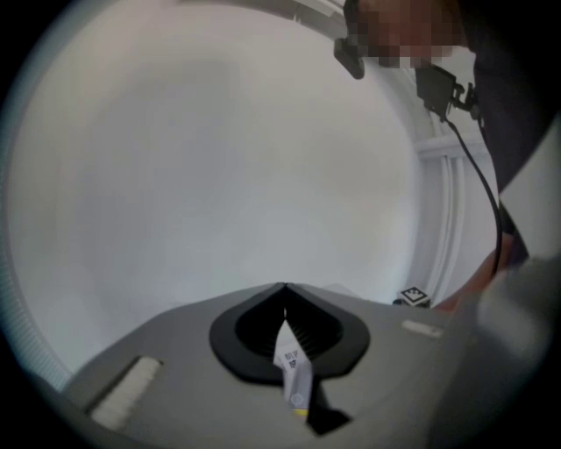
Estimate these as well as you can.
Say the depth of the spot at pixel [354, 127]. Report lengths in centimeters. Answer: Close to 54.1 centimeters.
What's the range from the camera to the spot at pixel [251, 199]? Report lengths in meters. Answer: That's 0.421 meters.
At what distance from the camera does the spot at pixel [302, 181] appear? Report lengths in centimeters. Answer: The depth is 47.7 centimeters.
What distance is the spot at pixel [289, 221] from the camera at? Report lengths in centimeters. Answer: Around 47.8 centimeters.
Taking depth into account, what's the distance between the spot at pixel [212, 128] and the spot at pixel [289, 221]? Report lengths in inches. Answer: They're about 16.3 inches apart.
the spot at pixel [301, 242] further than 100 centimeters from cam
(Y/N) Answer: N
